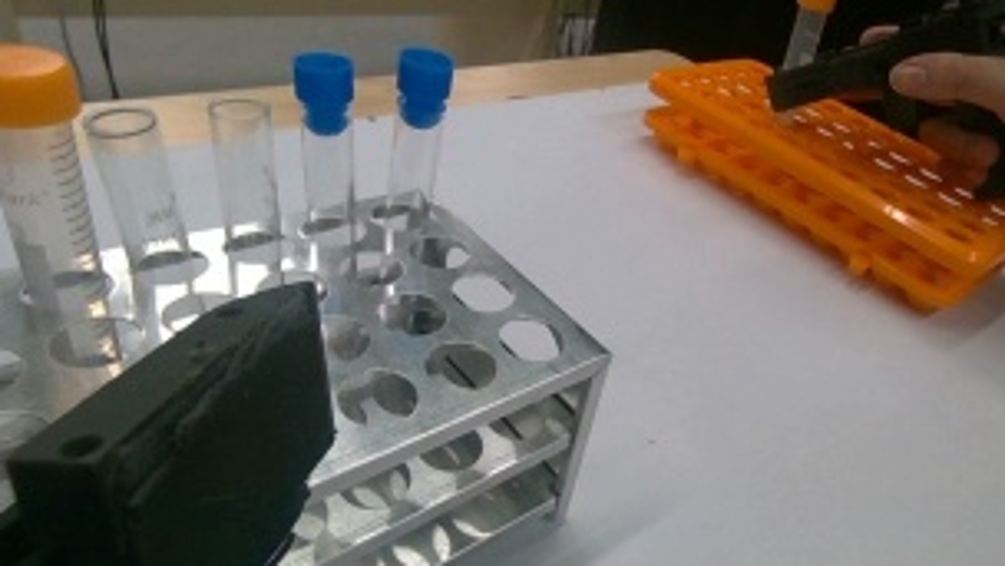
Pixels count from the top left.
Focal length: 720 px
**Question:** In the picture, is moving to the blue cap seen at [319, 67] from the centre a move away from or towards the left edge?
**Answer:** Towards

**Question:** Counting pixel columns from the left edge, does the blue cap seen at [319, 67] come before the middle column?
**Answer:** Yes

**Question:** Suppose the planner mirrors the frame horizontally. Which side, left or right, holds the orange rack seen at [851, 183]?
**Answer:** Left

